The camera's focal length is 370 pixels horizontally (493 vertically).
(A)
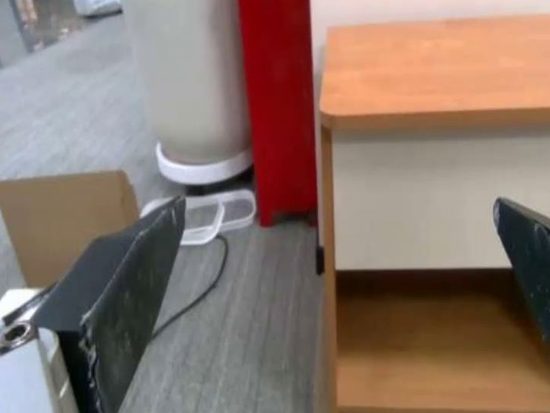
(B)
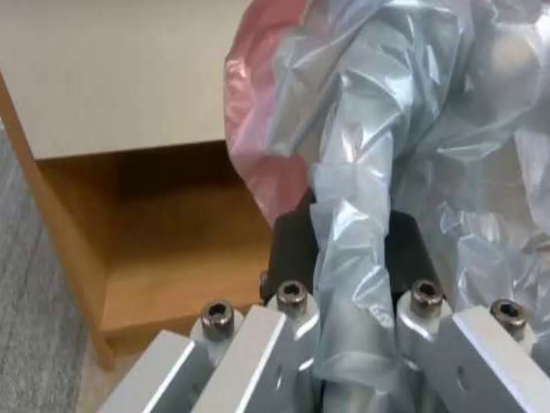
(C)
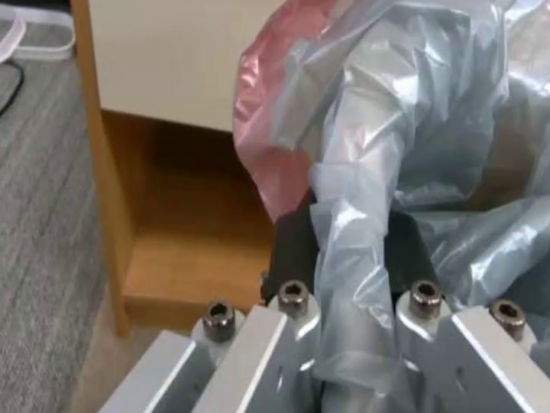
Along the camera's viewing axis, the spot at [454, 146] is 0.123 m out.
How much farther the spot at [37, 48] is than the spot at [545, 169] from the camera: 0.692 m.
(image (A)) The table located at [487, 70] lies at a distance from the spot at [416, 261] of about 0.193 m.
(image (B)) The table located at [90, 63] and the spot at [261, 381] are 0.299 m apart.
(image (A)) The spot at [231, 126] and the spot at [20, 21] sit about 3.775 m from each other.
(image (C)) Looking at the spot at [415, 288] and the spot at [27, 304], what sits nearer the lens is the spot at [415, 288].
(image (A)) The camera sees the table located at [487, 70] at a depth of 0.426 m.
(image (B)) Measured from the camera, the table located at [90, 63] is 0.310 m away.
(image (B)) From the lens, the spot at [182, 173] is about 0.661 m away.
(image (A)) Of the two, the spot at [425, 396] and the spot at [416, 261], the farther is the spot at [425, 396].
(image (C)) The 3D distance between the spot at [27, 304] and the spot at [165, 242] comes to 0.186 m.
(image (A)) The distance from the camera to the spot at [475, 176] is 0.391 m.
